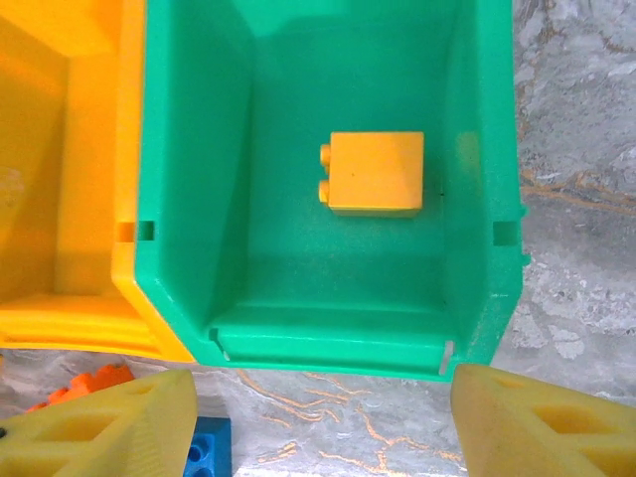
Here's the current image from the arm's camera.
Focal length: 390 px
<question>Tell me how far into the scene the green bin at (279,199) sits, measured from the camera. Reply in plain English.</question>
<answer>It's 201 mm away.</answer>
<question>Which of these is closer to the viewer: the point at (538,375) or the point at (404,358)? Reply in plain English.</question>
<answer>The point at (404,358) is nearer.</answer>
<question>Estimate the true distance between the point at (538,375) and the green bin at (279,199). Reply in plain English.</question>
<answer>Best guess: 148 mm.</answer>
